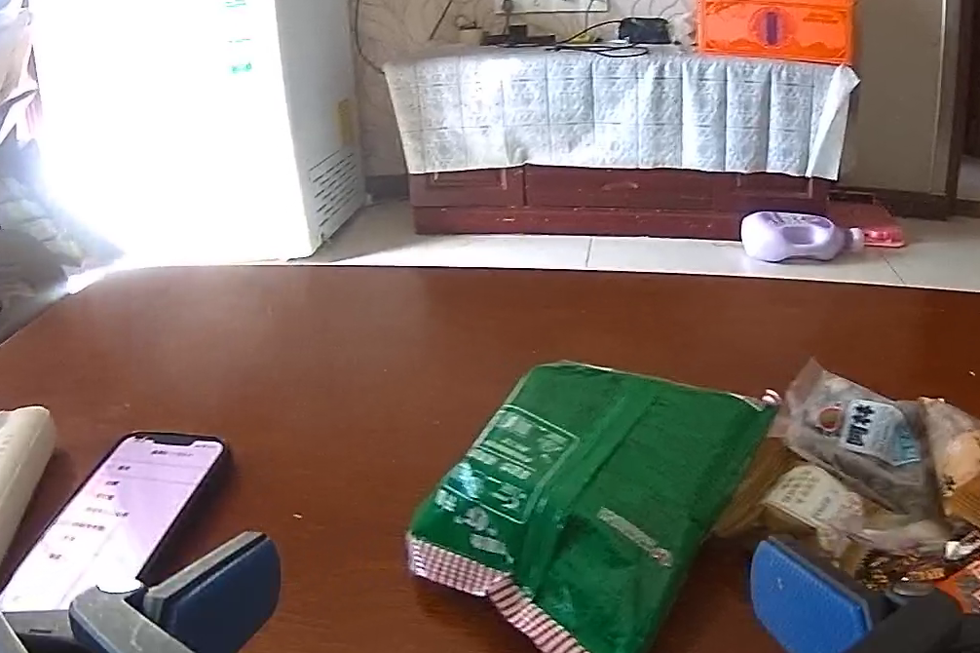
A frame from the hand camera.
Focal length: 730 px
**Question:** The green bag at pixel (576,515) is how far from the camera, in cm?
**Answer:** 25.2 cm

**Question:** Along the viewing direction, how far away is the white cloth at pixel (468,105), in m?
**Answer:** 1.882 m

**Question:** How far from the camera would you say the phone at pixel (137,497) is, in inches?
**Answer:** 12.8 in

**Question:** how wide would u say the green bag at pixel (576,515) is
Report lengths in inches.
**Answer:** 3.7 in

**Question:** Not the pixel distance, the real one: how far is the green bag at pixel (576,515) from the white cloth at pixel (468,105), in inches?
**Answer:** 71.1 in

